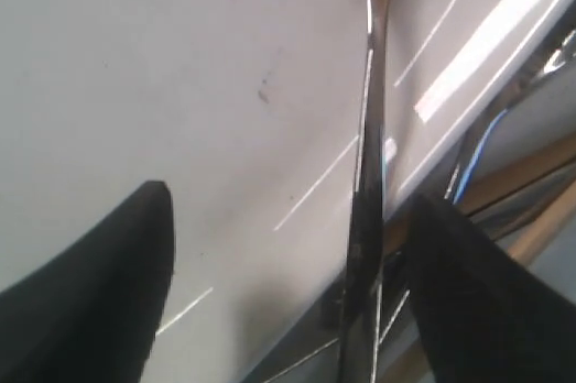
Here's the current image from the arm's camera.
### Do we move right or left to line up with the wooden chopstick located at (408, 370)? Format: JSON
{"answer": "right"}

